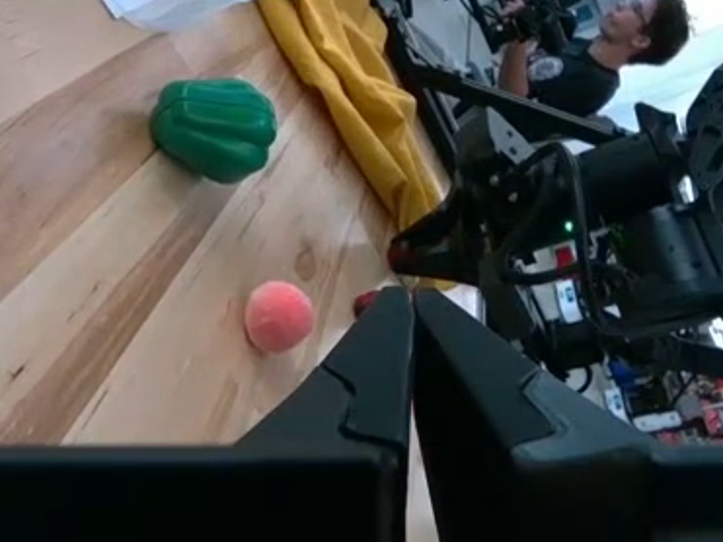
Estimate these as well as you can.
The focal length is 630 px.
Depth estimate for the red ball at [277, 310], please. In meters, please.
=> The distance between the lens and the red ball at [277, 310] is 0.30 meters.
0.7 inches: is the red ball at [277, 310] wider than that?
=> Yes
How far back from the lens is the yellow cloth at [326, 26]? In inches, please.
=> The distance between the lens and the yellow cloth at [326, 26] is 20 inches.
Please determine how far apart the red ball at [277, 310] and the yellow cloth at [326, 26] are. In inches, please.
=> A string stretched from the red ball at [277, 310] to the yellow cloth at [326, 26] would measure 11 inches.
